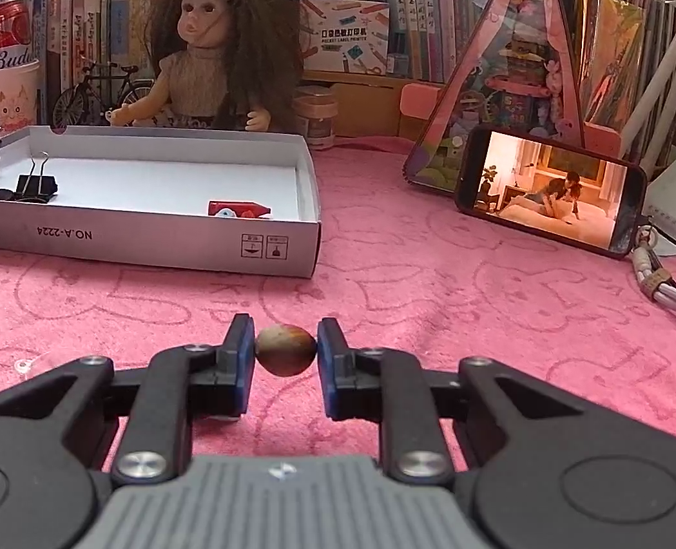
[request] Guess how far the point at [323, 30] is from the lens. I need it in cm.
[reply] 55.5 cm
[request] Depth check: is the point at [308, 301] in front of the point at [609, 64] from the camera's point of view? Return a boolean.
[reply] true
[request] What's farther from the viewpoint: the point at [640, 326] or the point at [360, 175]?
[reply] the point at [360, 175]
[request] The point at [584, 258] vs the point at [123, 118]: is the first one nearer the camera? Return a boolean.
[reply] true
